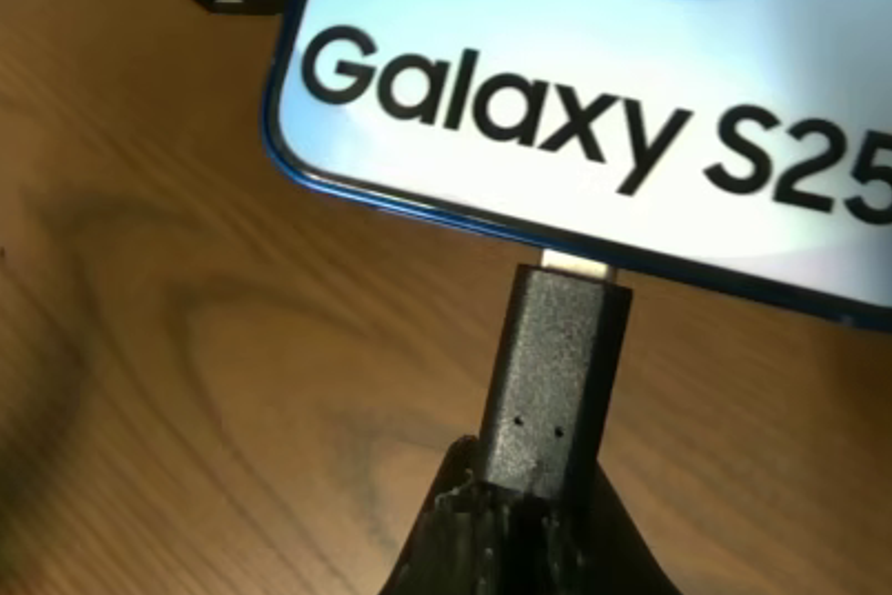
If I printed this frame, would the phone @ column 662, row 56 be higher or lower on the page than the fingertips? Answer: Higher.
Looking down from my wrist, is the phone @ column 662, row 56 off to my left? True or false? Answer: False.
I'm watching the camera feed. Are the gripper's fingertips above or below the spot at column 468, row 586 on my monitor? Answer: Above.
